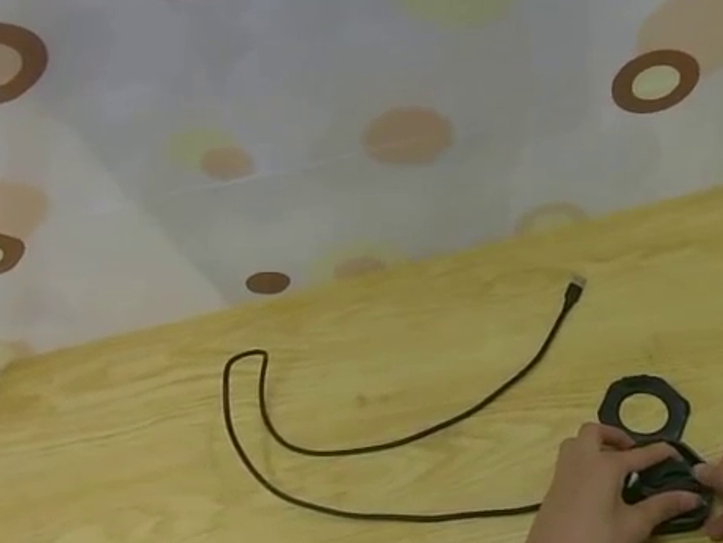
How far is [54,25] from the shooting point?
51.9 centimetres

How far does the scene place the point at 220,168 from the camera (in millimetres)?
647

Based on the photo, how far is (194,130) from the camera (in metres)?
0.61

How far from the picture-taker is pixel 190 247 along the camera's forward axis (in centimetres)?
73.9

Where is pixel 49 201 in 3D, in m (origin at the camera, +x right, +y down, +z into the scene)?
(-0.246, -0.064, 0.661)

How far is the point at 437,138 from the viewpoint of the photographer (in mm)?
645

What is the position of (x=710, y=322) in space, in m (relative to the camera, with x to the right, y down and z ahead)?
(0.308, 0.050, 0.657)

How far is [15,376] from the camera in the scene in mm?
855

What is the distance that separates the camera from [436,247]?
78.1 cm

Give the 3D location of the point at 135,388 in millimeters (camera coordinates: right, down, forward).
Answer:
(-219, 126, 814)

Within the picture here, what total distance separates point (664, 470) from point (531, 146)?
0.31 m

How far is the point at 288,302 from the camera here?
816mm

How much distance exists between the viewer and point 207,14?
1.693ft
